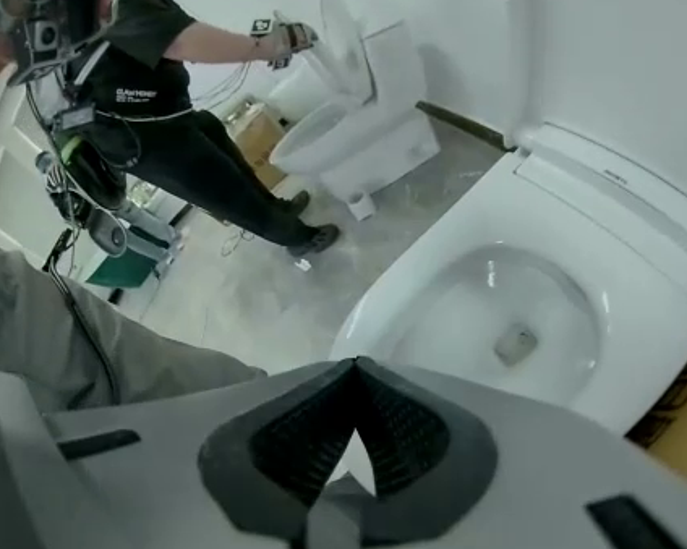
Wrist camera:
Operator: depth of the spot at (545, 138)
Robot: 255 mm.
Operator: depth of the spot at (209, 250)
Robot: 1752 mm.
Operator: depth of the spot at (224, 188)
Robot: 751 mm.
